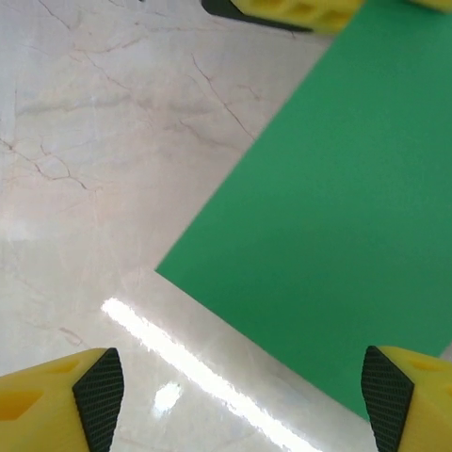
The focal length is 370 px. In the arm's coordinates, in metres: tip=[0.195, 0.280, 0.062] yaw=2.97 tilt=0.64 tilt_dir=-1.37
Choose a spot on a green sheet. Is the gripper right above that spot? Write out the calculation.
Green sheet: pixel (381, 207)
Spot straight below the gripper: (264, 346)
Error right in the image ≈ 0.038 m
Error up in the image ≈ 0.043 m
Image right, in the arm's axes = (cos(yaw), sin(yaw)) = (cos(2.97), sin(2.97)) = (-0.985, 0.171)
Image up, in the arm's axes = (-sin(yaw), cos(yaw)) = (-0.171, -0.985)
Move = error right · image right + error up · image up = 0.038 · (-0.985, 0.171) + 0.043 · (-0.171, -0.985) = (-0.045, -0.036) m
Goal = tip + move = (0.195, 0.280) + (-0.045, -0.036) = (0.150, 0.244) m
Distance to move = √((-0.045)² + (-0.036)²) = 0.058 m
Lined up (within 0.02 m)? 0.058 ≥ 0.02, so no
